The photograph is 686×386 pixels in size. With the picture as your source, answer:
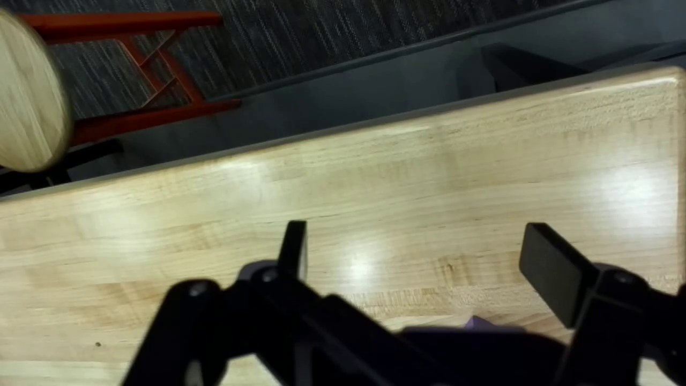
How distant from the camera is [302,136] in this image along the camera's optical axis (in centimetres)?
30.6

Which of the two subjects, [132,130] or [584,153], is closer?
[584,153]

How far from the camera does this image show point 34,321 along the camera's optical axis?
484 mm

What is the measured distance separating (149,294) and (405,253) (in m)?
0.273

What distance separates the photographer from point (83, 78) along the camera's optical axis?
144.1cm

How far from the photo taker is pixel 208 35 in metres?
1.237

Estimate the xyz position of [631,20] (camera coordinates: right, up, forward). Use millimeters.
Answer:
(664, 401, 910)

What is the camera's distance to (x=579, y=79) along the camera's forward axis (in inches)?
9.48

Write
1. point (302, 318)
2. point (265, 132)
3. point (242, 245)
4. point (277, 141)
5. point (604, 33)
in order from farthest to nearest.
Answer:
point (265, 132) → point (604, 33) → point (242, 245) → point (277, 141) → point (302, 318)

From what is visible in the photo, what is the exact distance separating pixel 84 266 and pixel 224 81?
0.981m

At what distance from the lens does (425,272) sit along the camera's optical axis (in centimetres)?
30.3

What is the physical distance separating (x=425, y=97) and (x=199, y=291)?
1.082 m

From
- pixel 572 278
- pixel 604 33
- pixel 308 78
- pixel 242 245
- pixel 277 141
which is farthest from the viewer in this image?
pixel 308 78

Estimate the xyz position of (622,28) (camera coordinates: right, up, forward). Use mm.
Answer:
(651, 386, 920)

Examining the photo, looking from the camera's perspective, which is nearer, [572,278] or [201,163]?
[572,278]

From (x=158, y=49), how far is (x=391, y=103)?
772 millimetres

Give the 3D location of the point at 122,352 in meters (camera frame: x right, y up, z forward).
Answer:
(-0.255, -0.184, 0.454)

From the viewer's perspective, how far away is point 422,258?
29.9 centimetres

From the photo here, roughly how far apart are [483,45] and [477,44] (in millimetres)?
14

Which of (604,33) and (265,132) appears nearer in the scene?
(604,33)

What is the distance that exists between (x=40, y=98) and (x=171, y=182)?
0.566 m

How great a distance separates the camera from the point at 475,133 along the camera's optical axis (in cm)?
25.6

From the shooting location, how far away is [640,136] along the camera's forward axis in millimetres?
230
